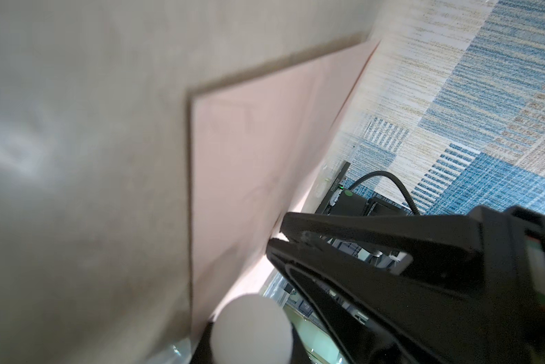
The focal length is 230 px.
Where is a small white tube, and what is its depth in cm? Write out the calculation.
Location: (251, 332)
Opposite edges: (212, 354), (290, 354)
Apparent size = 290 - 212 = 78 px
True size ≈ 2.2 cm
Depth = focal length × true size / apparent size = 230 × 2.2 / 78 = 6.5 cm
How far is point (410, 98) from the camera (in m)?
0.567
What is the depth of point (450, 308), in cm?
7.9
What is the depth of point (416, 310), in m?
0.078
